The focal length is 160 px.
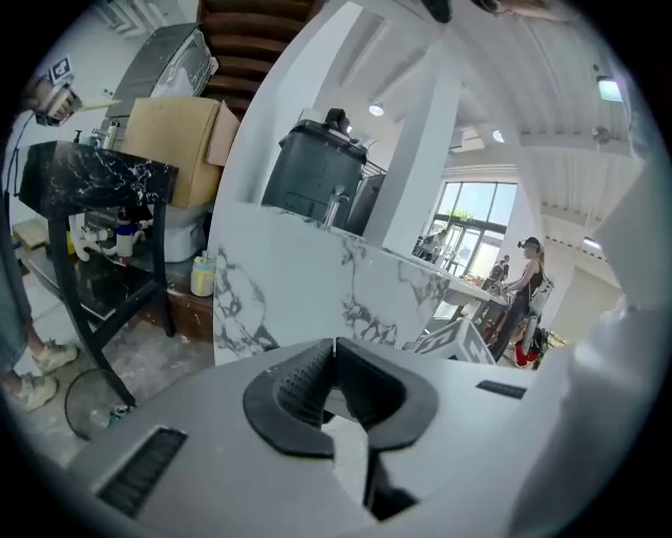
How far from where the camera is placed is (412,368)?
0.062m

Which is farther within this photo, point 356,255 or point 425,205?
point 425,205

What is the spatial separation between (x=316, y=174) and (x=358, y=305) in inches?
32.56

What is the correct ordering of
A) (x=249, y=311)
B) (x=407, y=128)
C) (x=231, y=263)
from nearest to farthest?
(x=231, y=263), (x=249, y=311), (x=407, y=128)

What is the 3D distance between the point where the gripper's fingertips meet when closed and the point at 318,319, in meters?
0.150

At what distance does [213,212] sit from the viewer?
2.222 ft

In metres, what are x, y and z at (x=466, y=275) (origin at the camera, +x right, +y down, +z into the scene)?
(4.442, 0.380, 4.336)

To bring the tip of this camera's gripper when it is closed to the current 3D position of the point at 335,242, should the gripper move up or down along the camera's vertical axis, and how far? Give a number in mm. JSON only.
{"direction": "up", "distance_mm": 84}

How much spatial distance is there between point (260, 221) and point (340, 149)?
2.968 feet

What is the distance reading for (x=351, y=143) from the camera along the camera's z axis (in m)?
0.770

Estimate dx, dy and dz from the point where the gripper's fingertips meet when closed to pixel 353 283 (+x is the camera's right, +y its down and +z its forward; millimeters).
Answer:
(23, -24, 134)

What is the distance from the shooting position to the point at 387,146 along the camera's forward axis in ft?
16.082

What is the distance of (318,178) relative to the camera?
842 millimetres

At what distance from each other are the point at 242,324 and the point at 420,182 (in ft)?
2.950

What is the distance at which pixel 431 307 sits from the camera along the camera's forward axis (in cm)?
32.7

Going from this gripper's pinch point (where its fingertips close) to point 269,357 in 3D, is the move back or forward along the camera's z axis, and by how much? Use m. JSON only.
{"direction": "back", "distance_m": 0.034}

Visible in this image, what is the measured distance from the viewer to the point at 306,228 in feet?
0.645

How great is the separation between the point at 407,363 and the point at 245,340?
25.9 centimetres

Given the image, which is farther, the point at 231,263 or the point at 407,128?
the point at 407,128

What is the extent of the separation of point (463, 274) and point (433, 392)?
6.417 m

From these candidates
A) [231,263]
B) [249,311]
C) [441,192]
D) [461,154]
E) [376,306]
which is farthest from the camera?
[441,192]

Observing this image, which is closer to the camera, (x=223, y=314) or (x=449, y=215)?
(x=223, y=314)

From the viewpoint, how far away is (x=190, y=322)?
0.618 metres

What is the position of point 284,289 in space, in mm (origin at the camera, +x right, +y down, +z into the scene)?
(-70, 36, 217)

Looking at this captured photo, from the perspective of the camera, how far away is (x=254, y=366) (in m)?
0.067

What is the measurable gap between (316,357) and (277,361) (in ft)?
0.073

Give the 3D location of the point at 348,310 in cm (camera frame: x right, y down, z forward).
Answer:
(2.5, 7.8, 26.1)
